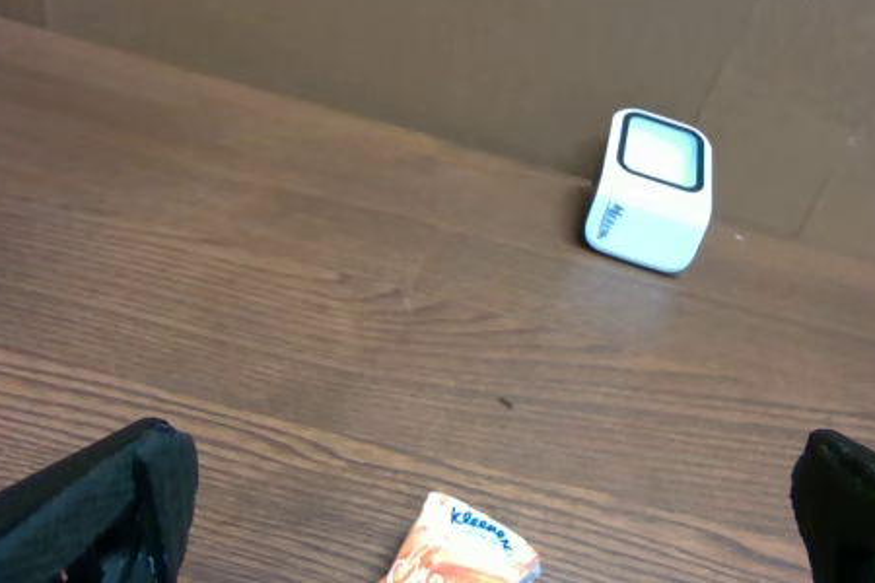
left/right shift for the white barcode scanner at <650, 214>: right 0.12 metres
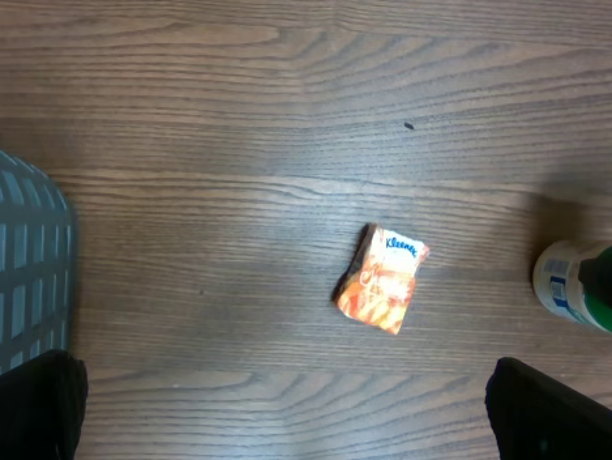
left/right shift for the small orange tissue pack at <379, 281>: right 0.07 metres
